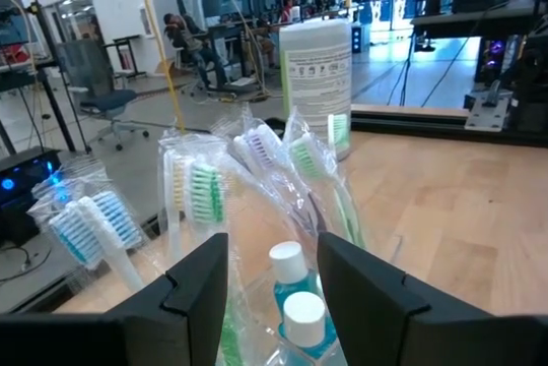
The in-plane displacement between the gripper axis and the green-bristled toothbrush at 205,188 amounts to 26 mm to the left and 6 mm up.
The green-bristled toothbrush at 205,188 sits 141 mm from the camera.
